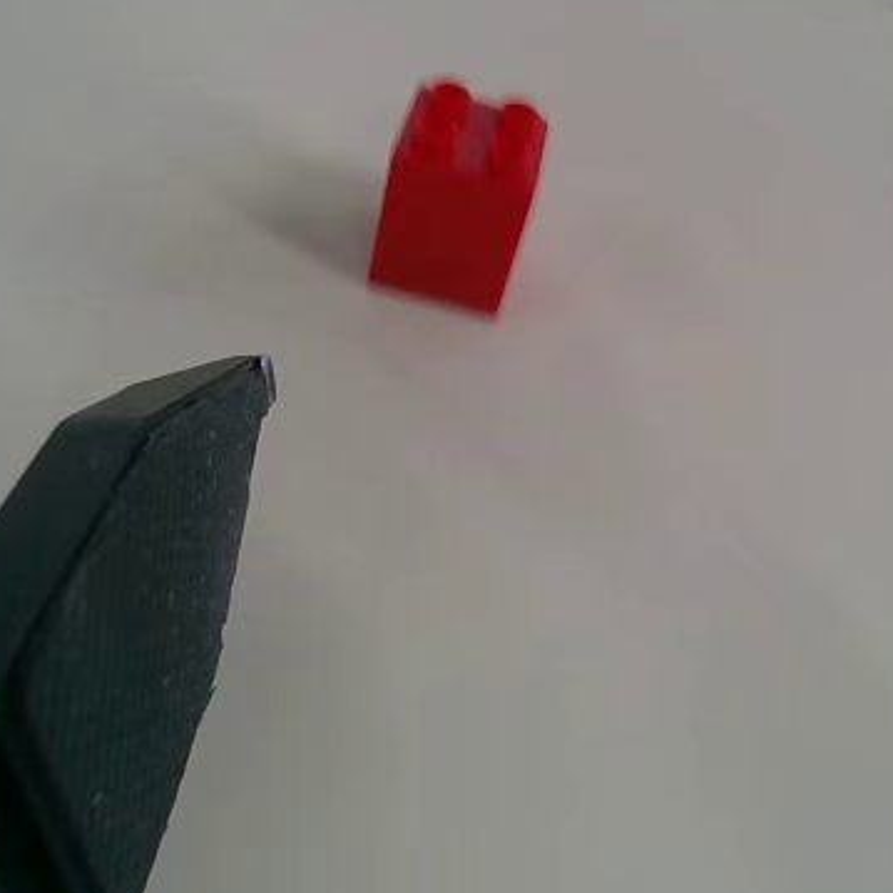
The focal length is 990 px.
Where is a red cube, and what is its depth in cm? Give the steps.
Pixel: (456, 197)
Edges: (430, 298), (484, 99)
Size in pixels = √((484 − 430)² + (298 − 99)²) = 206 px
True size ≈ 4.7 cm
Depth = focal length × true size / size in pixels = 990 × 4.7 / 206 = 22.6 cm
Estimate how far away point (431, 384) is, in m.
0.204
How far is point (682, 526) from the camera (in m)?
0.186
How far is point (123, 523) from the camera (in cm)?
6.8
